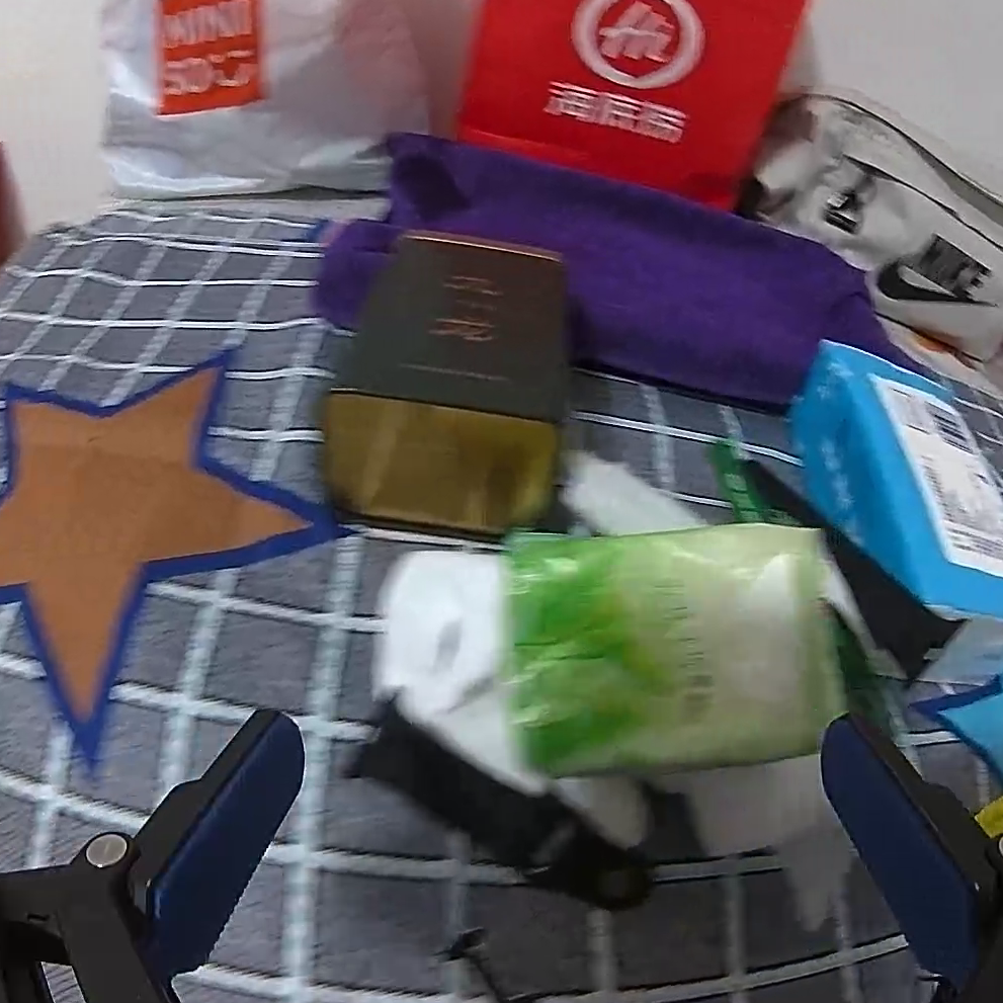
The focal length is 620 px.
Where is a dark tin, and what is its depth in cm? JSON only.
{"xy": [453, 384], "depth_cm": 18.3}
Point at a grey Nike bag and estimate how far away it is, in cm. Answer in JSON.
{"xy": [919, 242], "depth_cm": 42.0}
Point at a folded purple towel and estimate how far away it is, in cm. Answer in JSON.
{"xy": [636, 282], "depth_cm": 37.4}
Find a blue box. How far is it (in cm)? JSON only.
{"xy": [909, 475], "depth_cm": 22.7}
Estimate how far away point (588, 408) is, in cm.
28.8
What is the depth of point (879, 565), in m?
0.208
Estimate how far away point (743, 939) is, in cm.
15.8
